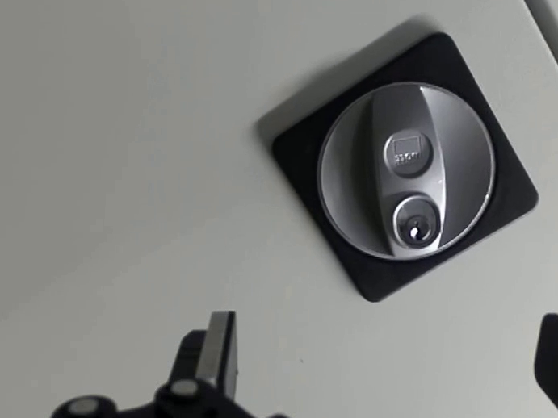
Operator: Depth estimate for the round silver knob, please. Give it in cm. No need to be exact.
Robot: 23
Operator: Give me the range from the camera to the grey cabinet door. Give it in cm. No need to be exact.
Robot: 25
Operator: Edge to edge, how wide is the round silver knob in cm? No need to be exact.
Robot: 7
Operator: What's the z-distance of the black square plate from the camera in cm? No need to be exact.
Robot: 24
